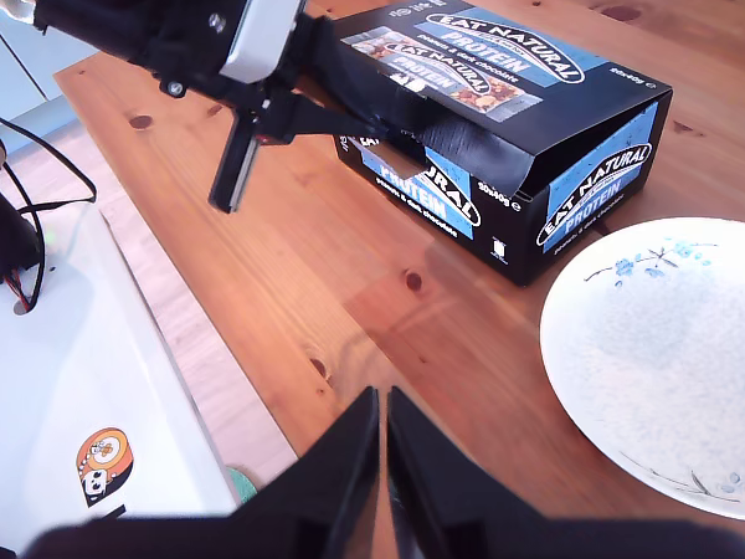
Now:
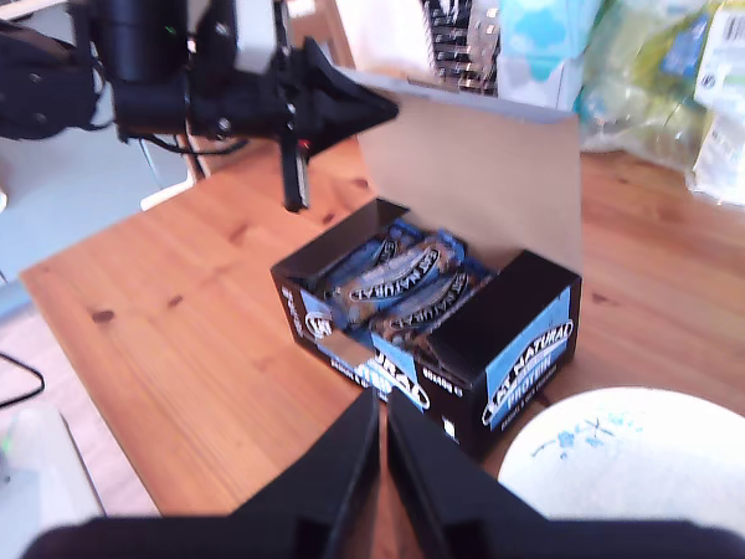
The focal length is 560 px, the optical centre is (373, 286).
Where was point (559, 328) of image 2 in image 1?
[636, 150]
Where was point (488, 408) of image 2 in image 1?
[545, 228]
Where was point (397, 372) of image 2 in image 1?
[449, 186]
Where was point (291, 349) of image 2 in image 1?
[334, 165]
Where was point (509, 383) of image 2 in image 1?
[572, 204]
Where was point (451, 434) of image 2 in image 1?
[500, 255]
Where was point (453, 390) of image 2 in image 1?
[511, 204]
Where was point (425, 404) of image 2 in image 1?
[475, 222]
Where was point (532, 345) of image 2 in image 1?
[603, 165]
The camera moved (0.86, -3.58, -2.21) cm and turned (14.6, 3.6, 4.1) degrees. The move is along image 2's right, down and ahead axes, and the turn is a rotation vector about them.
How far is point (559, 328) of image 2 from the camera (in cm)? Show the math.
In image 1: (636, 150)
Lens distortion: small
With the camera's turn undone = (636, 150) rotated by (-14.6, -3.6, -4.1) degrees = (582, 281)
Disparity in y = 281 − 328 = -47 px
Pixels from centre = 281 − 286 = -5 px
Depth = (focal length × move down − pixels from centre × move ahead) ÷ disparity = (560 × (-3.58) − (-5) × (-2.21)) ÷ (-47) = (-2004.8 − 11.05) ÷ (-47) = -2015.85 ÷ (-47) = 42.9 cm
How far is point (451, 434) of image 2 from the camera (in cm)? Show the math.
In image 1: (500, 255)
Lens distortion: small
With the camera's turn undone = (500, 255) rotated by (-14.6, -3.6, -4.1) degrees = (468, 391)
Disparity in y = 391 − 434 = -43 px
Pixels from centre = 391 − 286 = 105 px
Depth = (focal length × move down − pixels from centre × move ahead) ÷ disparity = (560 × (-3.58) − 105 × (-2.21)) ÷ (-43) = (-2004.8 − (-232.05)) ÷ (-43) = -1772.75 ÷ (-43) = 41.2 cm
